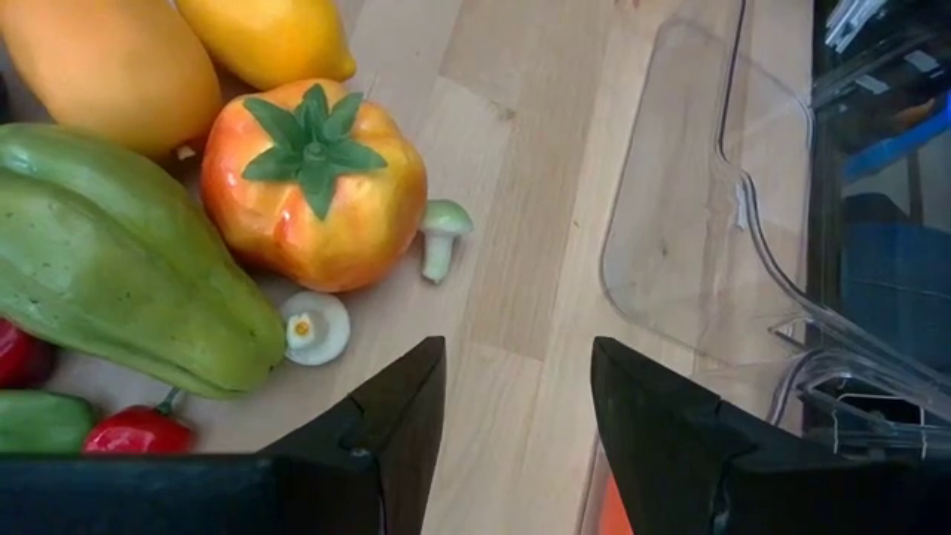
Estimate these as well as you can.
Figure out the distance from the fingertips to the long green fruit seen at (121, 268). Measure in mm. Roughly is fine.
=> The fingertips are 113 mm from the long green fruit seen at (121, 268).
Which way, and how far, should the hand shift sideways to be centered on the orange pepper seen at (311, 187)? Measure in mm. Roughly is fine.
=> Best guess: 66 mm to the left.
How much farther forward along the tool axis is the orange pepper seen at (311, 187) than the fingertips? Measure in mm. Roughly is fine.
=> Looks like 62 mm.
Does pointing the jaws straight at the orange pepper seen at (311, 187) require an upward or a downward shift in the gripper camera image?
=> Up from the camera's view.
